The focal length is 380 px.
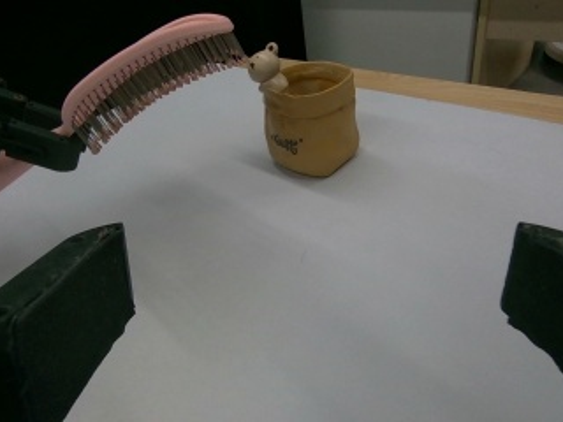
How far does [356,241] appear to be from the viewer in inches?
10.52

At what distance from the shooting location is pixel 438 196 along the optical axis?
0.287 meters

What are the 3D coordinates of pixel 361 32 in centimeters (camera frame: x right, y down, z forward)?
(32.1, -71.7, 153.0)

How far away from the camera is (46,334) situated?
0.062 metres

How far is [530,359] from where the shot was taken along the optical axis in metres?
0.184

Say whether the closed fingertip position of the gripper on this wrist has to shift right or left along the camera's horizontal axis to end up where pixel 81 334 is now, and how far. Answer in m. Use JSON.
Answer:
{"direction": "left", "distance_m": 0.046}

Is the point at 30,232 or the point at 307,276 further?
the point at 30,232

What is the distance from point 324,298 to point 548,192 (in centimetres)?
17.8

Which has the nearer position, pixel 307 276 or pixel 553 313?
pixel 553 313

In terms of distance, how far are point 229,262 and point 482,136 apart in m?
0.247

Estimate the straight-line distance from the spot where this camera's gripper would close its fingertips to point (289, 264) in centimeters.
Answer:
15.3

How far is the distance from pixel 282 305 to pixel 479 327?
110 millimetres

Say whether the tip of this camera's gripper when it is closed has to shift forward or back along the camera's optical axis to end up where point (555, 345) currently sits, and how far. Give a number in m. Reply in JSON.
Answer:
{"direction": "back", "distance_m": 0.034}

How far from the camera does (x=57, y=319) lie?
0.211ft

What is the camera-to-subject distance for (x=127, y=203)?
1.190 feet

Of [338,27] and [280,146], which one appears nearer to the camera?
[280,146]

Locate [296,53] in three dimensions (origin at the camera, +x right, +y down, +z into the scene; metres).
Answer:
(0.059, -0.622, 1.507)

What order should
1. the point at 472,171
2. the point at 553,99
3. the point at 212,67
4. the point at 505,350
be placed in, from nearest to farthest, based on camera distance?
the point at 505,350
the point at 212,67
the point at 472,171
the point at 553,99

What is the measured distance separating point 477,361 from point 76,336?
0.187m

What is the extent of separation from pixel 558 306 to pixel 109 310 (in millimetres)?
92

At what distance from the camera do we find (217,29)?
0.220 m

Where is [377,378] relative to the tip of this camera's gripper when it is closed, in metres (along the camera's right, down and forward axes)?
(0.039, 0.078, 0.079)

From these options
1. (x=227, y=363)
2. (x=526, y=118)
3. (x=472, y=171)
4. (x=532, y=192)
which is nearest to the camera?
(x=227, y=363)

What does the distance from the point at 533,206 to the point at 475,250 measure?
0.061 meters

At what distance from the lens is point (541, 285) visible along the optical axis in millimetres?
81

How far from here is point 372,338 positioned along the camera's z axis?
0.209 meters

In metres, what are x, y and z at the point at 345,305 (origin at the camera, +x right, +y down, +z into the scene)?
(0.038, 0.056, 0.229)
